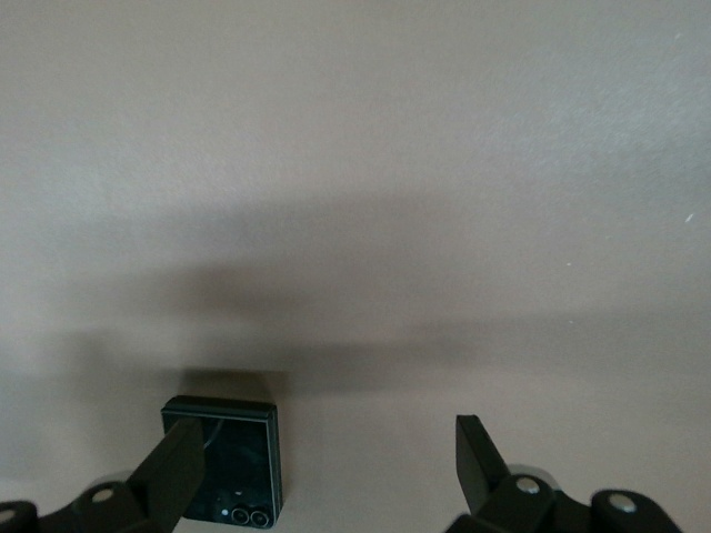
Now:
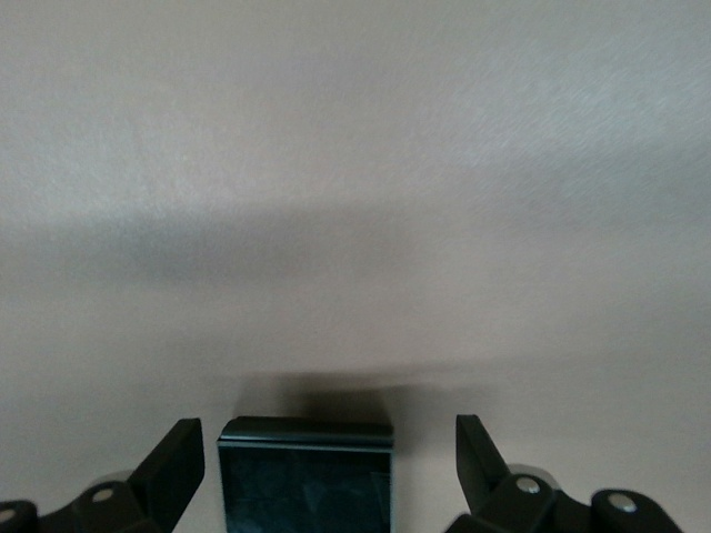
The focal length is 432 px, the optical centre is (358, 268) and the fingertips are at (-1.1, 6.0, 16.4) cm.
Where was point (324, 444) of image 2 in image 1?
[226, 415]
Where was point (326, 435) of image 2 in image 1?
[229, 410]
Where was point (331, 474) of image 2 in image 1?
[231, 435]
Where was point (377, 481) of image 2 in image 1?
[257, 442]
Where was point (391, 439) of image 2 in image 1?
[270, 413]
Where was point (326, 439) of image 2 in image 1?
[228, 412]
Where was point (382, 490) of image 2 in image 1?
[262, 449]
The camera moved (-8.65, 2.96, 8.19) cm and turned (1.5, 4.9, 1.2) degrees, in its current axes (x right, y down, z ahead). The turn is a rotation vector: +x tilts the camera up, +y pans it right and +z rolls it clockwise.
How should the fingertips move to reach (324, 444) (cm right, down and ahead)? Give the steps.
Same point in image 1: (226, 415)
Lens distortion: small
Without the rotation = (226, 415) rotated by (-1.5, -4.9, -1.2) degrees = (186, 436)
Shift in x = 186 - 324 = -138 px
Pixels from centre = 186 - 358 = -172 px
Depth = (focal length * move right - pixels from centre * move ahead) / shift = (432 * (-8.65) - (-172) * 8.19) / (-138) = (-3736.8 - (-1408.68)) / (-138) = -2328.12 / (-138) = 16.9 cm
Right of the camera = (x - centre x) * depth / focal length = (324 - 358) * 16.9 / 432 = -1.3 cm
Down from the camera = (y - centre y) * depth / focal length = (444 - 268) * 16.9 / 432 = 6.9 cm
Offset = (right, down, depth) - fingertips = (-1.3, 6.9, 16.9) - (-1.1, 6.0, 16.4) = (-0.2, 0.9, 0.5) cm
Between the fingers? maybe
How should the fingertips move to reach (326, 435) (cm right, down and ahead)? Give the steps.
Same point in image 1: (229, 410)
Lens distortion: small
Without the rotation = (229, 410) rotated by (-1.5, -4.9, -1.2) degrees = (189, 430)
Shift in x = 189 - 326 = -137 px
Pixels from centre = 189 - 358 = -169 px
Depth = (focal length * move right - pixels from centre * move ahead) / shift = (432 * (-8.65) - (-169) * 8.19) / (-137) = (-3736.8 - (-1384.11)) / (-137) = -2352.69 / (-137) = 17.2 cm
Right of the camera = (x - centre x) * depth / focal length = (326 - 358) * 17.2 / 432 = -1.3 cm
Down from the camera = (y - centre y) * depth / focal length = (435 - 268) * 17.2 / 432 = 6.6 cm
Offset = (right, down, depth) - fingertips = (-1.3, 6.6, 17.2) - (-1.1, 6.0, 16.4) = (-0.2, 0.6, 0.8) cm
Between the fingers? maybe
